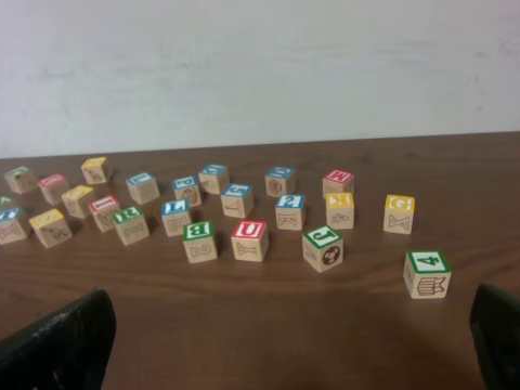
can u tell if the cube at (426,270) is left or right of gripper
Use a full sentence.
To reach the cube at (426,270), the hand has to go right.
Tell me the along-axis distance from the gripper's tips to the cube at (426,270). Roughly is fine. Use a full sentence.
The forward offset of the cube at (426,270) from the gripper's fingertips along the tool axis is 17 centimeters.
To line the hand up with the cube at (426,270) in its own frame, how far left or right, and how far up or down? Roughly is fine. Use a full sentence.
Move the gripper 12 centimeters to the right and 11 centimeters down.
